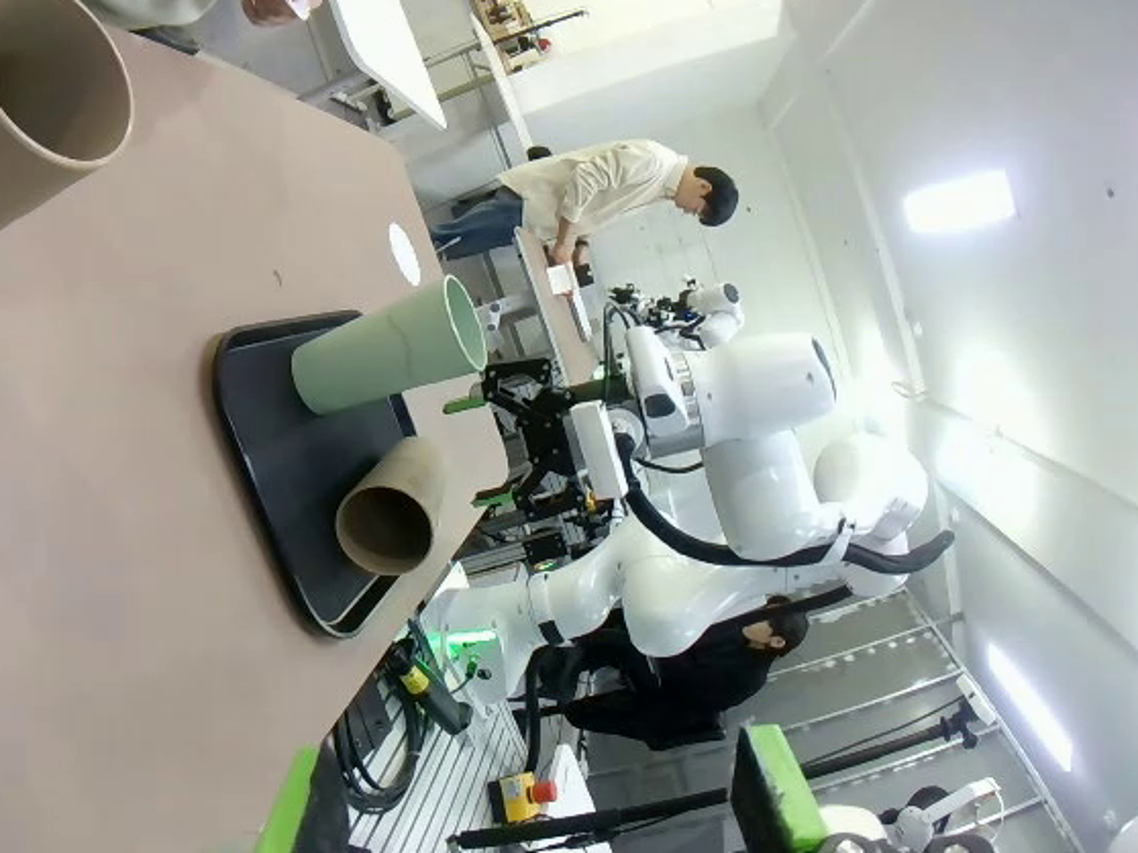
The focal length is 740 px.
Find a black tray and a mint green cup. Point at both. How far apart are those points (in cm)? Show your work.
Black tray: at (300, 458), depth ≈ 60.9 cm
Mint green cup: at (423, 339), depth ≈ 58.5 cm
Gap across the image ≈ 14.3 cm
Depth gap = 60.9 − 58.5 = 2.4 cm
Distance = √(gap across the image² + depth gap²) = √(14.3² + 2.4²) = 14.5 cm
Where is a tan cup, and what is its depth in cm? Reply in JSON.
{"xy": [37, 60], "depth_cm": 21.9}
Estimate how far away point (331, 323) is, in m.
0.715
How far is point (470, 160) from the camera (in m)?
4.028
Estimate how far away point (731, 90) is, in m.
4.077
